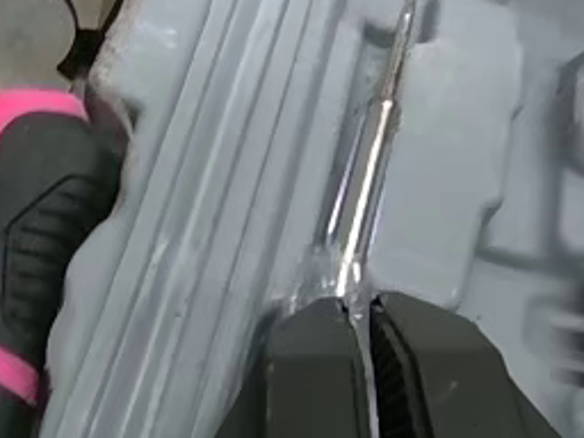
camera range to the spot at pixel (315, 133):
141 mm.
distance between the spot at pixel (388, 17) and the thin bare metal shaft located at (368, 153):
34 mm.
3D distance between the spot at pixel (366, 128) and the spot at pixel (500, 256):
29 mm.
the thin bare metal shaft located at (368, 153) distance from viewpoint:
139 mm.
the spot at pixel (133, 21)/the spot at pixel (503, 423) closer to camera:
The spot at pixel (503, 423).
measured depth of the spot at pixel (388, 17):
160 mm.
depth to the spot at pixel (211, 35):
145 mm.
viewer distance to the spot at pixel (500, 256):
141 mm.
